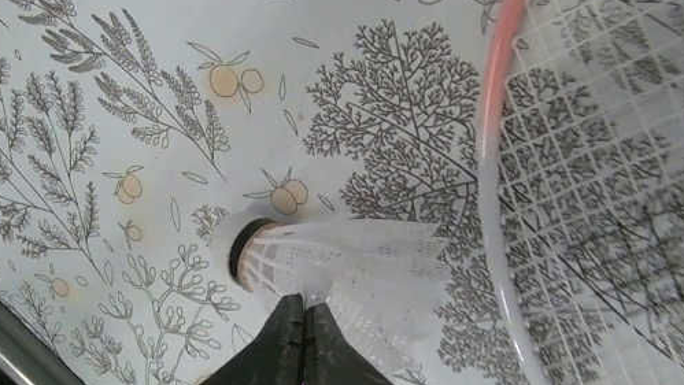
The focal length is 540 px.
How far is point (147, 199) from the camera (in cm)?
21.6
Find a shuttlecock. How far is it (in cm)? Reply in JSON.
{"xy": [377, 270], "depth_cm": 19.1}
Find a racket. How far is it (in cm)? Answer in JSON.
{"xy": [612, 133], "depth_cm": 15.7}
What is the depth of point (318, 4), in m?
0.171
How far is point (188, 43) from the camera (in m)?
0.189
